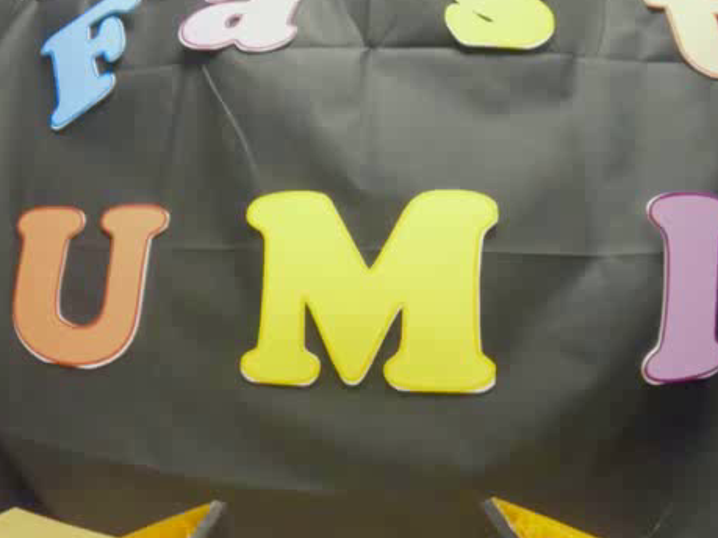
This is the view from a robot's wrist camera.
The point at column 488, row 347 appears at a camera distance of 0.660m.
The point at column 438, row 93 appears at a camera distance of 0.742m.
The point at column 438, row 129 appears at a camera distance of 0.730m.
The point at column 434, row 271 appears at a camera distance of 0.685m.
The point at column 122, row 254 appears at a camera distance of 0.745m.
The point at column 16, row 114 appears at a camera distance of 0.753m.
